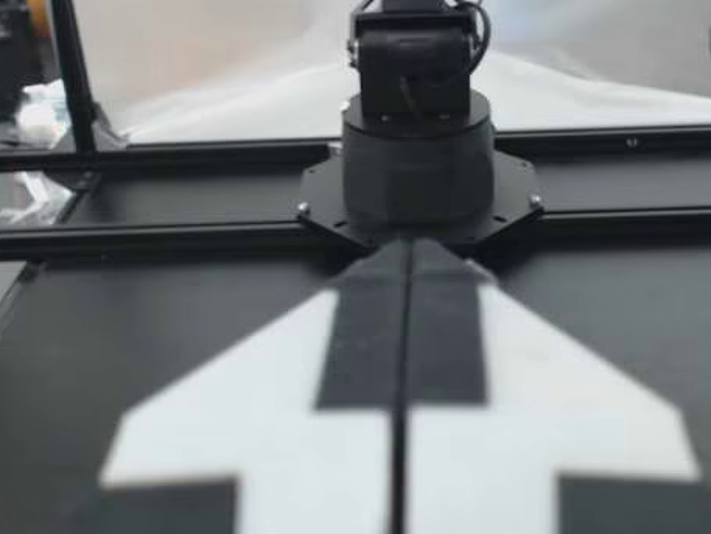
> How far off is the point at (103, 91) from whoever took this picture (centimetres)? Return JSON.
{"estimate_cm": 101.4}
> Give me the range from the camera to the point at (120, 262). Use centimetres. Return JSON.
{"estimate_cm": 80.9}
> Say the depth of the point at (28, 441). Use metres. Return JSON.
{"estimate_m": 0.606}
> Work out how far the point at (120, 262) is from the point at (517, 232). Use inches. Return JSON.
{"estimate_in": 12.6}
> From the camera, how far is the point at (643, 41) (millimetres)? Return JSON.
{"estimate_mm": 964}
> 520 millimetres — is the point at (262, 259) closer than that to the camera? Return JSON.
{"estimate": false}
